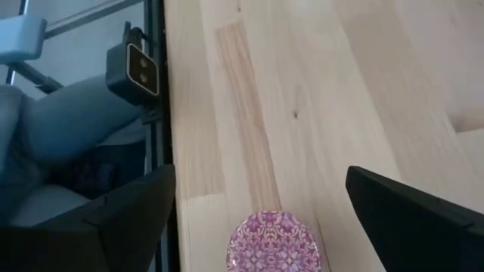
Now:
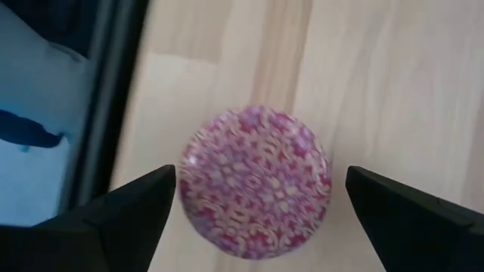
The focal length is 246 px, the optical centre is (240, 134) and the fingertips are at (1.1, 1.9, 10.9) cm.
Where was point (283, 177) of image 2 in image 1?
[286, 248]
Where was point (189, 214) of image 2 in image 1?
out of view
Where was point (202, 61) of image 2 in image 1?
[215, 193]
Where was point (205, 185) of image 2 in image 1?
out of view
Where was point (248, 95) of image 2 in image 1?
[251, 203]
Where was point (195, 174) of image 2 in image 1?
[238, 270]
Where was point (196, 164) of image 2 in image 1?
[235, 263]
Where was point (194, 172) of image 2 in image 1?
[236, 269]
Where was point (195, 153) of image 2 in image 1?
[232, 256]
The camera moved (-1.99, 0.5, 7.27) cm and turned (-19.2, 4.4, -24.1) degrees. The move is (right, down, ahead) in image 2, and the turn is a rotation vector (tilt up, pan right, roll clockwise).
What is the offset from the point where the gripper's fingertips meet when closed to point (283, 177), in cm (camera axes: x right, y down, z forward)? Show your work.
Match in image 1: (286, 248)
Lens distortion: small
Without the rotation = (286, 248) rotated by (19.2, -4.4, 24.1) degrees = (234, 164)
Shift in x = 234 - 283 = -49 px
Pixels from centre = 234 - 240 = -6 px
Depth = (focal length × move right - pixels from centre × move ahead) / shift = (246 × (-1.99) - (-6) × 7.27) / (-49) = (-489.54 - (-43.62)) / (-49) = -445.92 / (-49) = 9.1 cm
Right of the camera = (x - centre x) × depth / focal length = (283 - 240) × 9.1 / 246 = 1.6 cm
Down from the camera = (y - centre y) × depth / focal length = (177 - 134) × 9.1 / 246 = 1.6 cm
From the fingertips = (right, down, depth) - fingertips = (1.6, 1.6, 9.1) - (1.1, 1.9, 10.9) = (0.5, -0.3, -1.8) cm
If I closed now, would that point be between the fingertips? yes
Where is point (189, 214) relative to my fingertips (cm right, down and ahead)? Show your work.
Match in image 1: out of view, so can't triangulate
Depth ≈ 9.2 cm
Right of the camera = (x - centre x) × depth / focal length = (189 - 240) × 9.2 / 246 = -1.9 cm
Down from the camera = (y - centre y) × depth / focal length = (214 - 134) × 9.2 / 246 = 3.0 cm
From the fingertips = (right, down, depth) - fingertips = (-1.9, 3.0, 9.2) - (1.1, 1.9, 10.9) = (-3.0, 1.1, -1.7) cm
If I closed now, would that point be between the fingertips? maybe
